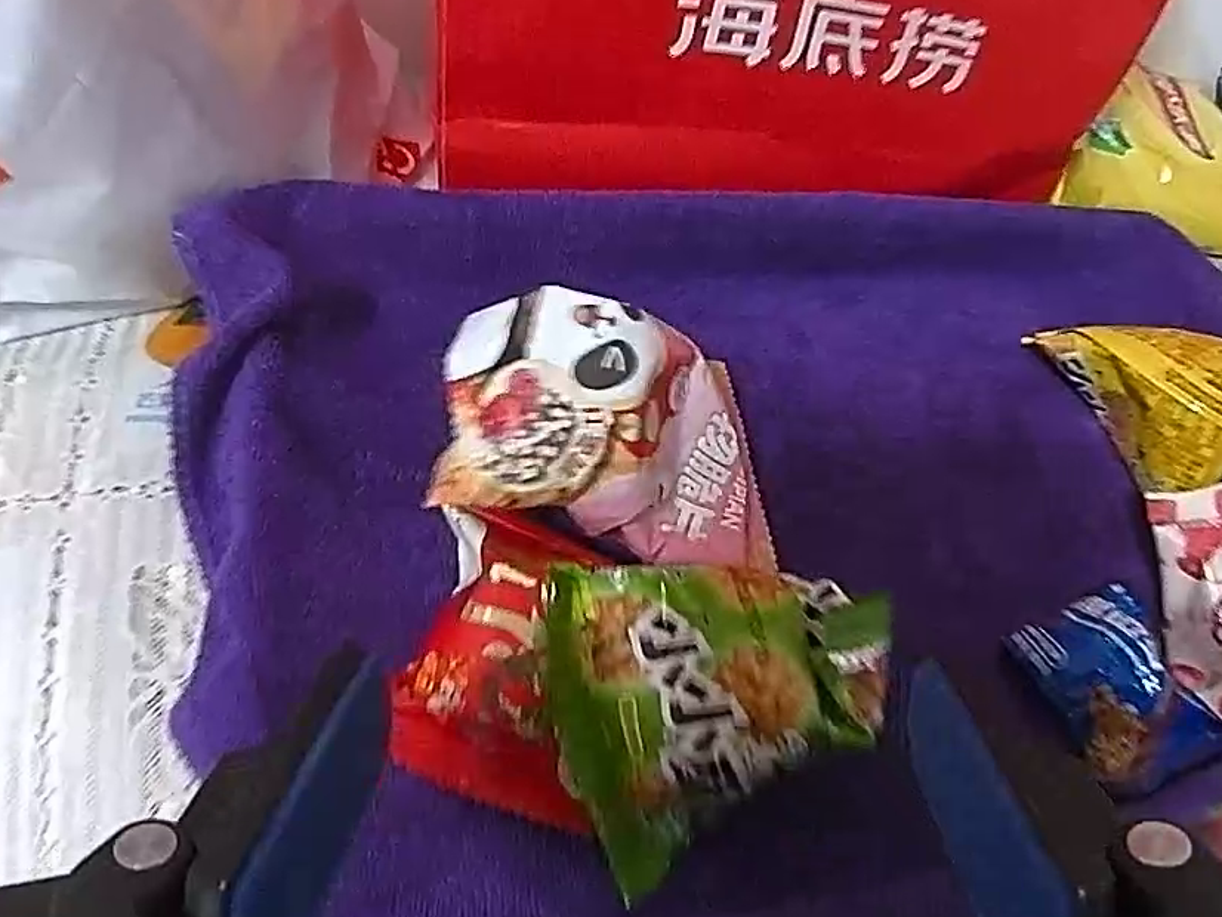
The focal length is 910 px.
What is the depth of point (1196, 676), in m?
0.224
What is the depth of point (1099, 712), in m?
0.209
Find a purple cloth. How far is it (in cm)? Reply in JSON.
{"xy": [932, 465], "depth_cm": 26.6}
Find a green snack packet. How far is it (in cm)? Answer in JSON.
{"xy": [685, 685], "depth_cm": 17.3}
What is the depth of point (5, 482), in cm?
21.2
